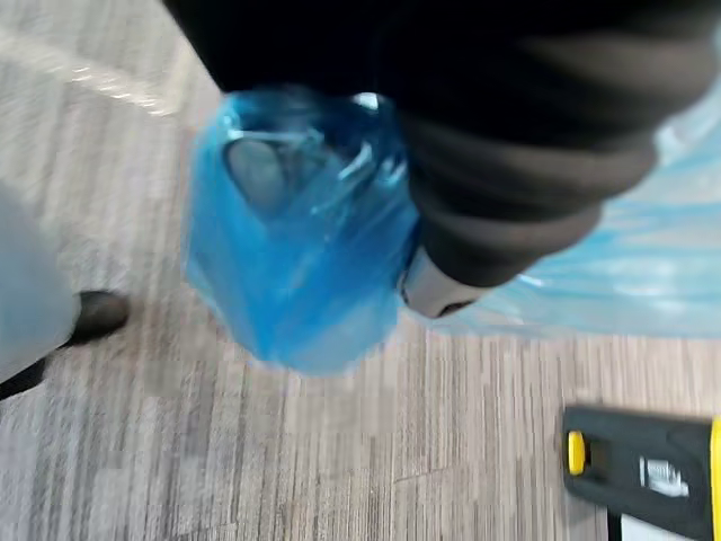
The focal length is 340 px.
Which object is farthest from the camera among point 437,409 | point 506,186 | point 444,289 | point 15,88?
point 437,409

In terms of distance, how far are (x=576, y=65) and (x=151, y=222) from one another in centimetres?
62.0

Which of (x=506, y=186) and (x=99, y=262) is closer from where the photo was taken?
(x=506, y=186)

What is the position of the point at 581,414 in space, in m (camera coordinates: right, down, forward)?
(0.686, 0.444, 1.124)

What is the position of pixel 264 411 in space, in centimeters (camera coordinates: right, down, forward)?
(-19.2, 23.7, 60.8)

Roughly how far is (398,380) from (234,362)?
378mm

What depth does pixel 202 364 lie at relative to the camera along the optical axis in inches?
21.94

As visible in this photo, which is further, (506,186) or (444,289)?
(444,289)

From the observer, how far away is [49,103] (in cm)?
47.9

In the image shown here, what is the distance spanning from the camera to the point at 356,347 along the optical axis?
17.7 cm

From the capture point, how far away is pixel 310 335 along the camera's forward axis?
0.534 feet

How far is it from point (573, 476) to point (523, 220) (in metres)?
1.35

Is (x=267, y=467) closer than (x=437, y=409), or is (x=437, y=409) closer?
(x=267, y=467)

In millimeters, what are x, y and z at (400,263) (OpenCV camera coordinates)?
(10, -5, 115)

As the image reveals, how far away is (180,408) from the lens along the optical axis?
534mm

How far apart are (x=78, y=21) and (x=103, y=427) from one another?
1.964 feet

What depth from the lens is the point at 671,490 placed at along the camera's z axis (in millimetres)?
859

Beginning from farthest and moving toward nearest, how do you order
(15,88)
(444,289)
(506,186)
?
(15,88)
(444,289)
(506,186)

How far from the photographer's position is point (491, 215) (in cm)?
6.7

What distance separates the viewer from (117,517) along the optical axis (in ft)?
1.56

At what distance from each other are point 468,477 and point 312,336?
0.95 metres

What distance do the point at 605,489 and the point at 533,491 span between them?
21.2cm

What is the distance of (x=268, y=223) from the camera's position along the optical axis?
0.369 ft
